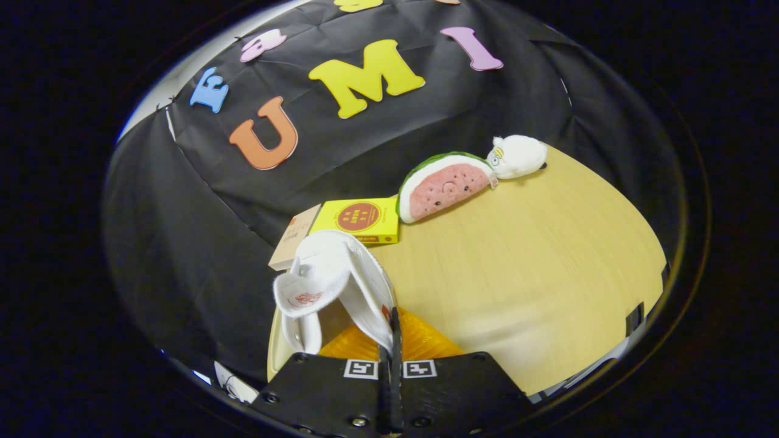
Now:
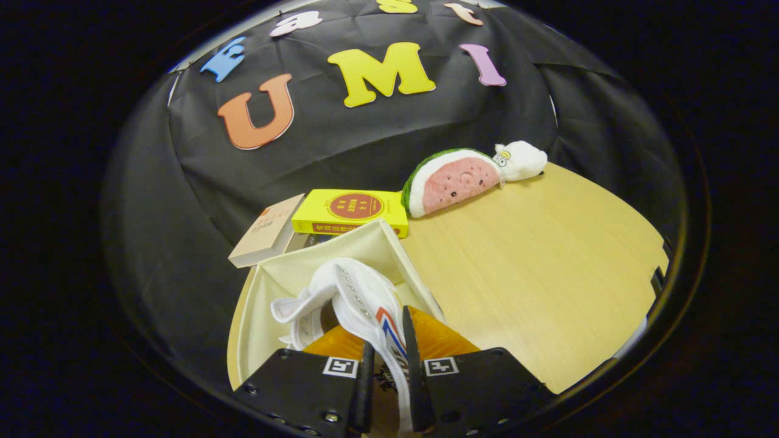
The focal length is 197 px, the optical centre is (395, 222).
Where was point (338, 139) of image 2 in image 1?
[343, 150]
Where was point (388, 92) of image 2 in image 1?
[378, 97]
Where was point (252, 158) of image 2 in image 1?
[272, 176]
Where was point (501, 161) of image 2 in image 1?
[494, 160]
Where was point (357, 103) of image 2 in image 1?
[351, 113]
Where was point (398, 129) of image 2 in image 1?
[395, 132]
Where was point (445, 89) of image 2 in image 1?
[436, 82]
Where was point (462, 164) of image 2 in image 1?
[444, 174]
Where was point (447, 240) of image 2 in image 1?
[427, 247]
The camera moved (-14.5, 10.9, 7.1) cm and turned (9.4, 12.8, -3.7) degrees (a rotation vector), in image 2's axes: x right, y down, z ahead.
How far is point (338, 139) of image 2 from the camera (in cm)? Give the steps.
Same point in image 1: (343, 150)
Lens distortion: too large to triangulate
Estimated depth: about 62.7 cm
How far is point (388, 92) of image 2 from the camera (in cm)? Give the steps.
Same point in image 1: (378, 97)
Lens distortion: too large to triangulate
Estimated depth: about 56.7 cm
